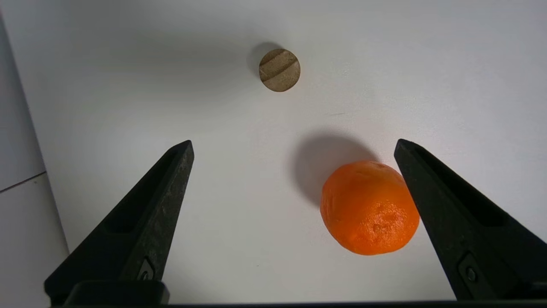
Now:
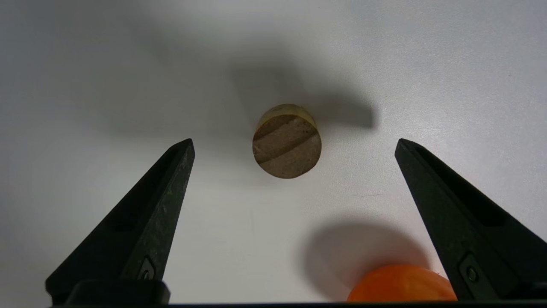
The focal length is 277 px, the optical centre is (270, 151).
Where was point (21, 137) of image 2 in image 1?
[106, 78]
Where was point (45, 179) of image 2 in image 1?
[117, 109]
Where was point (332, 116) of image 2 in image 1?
[308, 58]
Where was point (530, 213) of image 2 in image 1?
[443, 125]
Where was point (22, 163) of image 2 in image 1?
[103, 97]
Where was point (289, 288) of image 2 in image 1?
[284, 193]
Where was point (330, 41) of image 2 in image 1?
[305, 9]
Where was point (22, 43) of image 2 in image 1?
[118, 14]
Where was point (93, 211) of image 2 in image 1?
[146, 133]
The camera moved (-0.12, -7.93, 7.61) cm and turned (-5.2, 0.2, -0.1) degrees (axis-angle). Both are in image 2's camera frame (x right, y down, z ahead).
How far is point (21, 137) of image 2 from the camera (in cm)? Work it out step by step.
Match in image 1: (106, 78)
Lens distortion: small
Without the rotation = (106, 78) rotated by (5.2, -0.2, 0.1) degrees = (100, 50)
Shift in y = 50 - 137 = -87 px
Pixels from centre = 50 - 151 = -101 px
Depth = (focal length × move down - pixels from centre × move ahead) / shift = (277 × (-7.93) - (-101) × 7.61) / (-87) = (-2196.61 - (-768.61)) / (-87) = -1428 / (-87) = 16.4 cm
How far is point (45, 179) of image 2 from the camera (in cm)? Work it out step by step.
Match in image 1: (117, 109)
Lens distortion: small
Without the rotation = (117, 109) rotated by (5.2, -0.2, 0.1) degrees = (113, 82)
Shift in y = 82 - 179 = -97 px
Pixels from centre = 82 - 151 = -69 px
Depth = (focal length × move down - pixels from centre × move ahead) / shift = (277 × (-7.93) - (-69) × 7.61) / (-97) = (-2196.61 - (-525.09)) / (-97) = -1671.52 / (-97) = 17.2 cm
